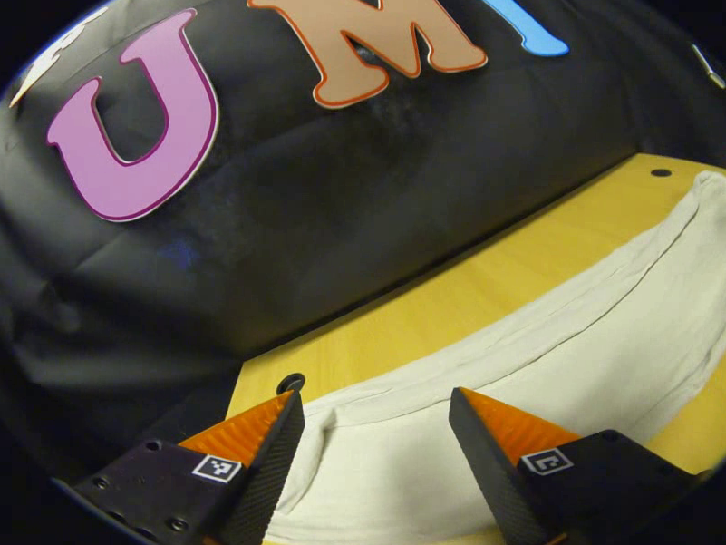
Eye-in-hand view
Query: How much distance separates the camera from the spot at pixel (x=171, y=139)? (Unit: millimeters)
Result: Around 257 mm.
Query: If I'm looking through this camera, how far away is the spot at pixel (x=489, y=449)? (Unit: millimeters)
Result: Around 79 mm.
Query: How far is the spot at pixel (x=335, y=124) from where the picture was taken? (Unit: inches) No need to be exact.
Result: Around 13 in.
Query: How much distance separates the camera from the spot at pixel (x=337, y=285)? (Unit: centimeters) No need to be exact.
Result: Around 43 cm.
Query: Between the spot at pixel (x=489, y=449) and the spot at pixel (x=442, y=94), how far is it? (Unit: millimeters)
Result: Around 456 mm.
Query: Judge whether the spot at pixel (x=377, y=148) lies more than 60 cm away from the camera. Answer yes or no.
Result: No.
